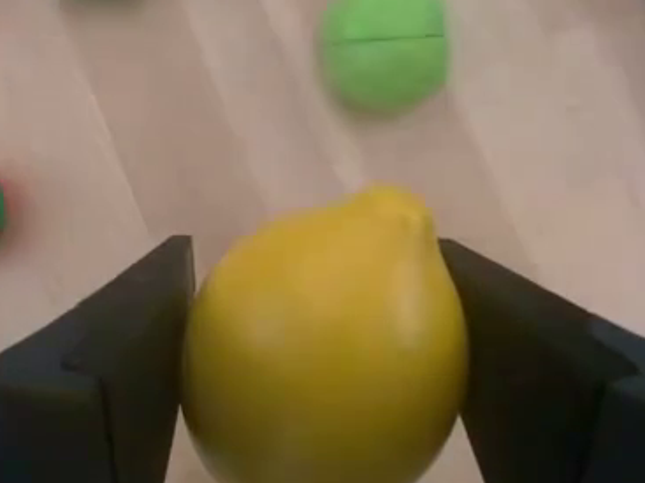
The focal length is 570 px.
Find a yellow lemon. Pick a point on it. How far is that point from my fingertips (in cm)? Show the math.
Where the fingertips would meet: pixel (309, 277), depth ≈ 10.9 cm
Yellow lemon: pixel (324, 355), depth ≈ 7.5 cm
Ahead = object depth − fingertip depth = 7.5 − 10.9 = -3.4 cm
Right of the fingertips ≈ -0.1 cm
Down from the fingertips ≈ 0.5 cm
Total distance = √(ahead² + right² + down²) = √((-3.4)² + (-0.1)² + 0.5²) = 3.4 cm
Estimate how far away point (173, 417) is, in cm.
9.6
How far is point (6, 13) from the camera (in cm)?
23.9
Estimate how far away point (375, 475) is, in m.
0.077
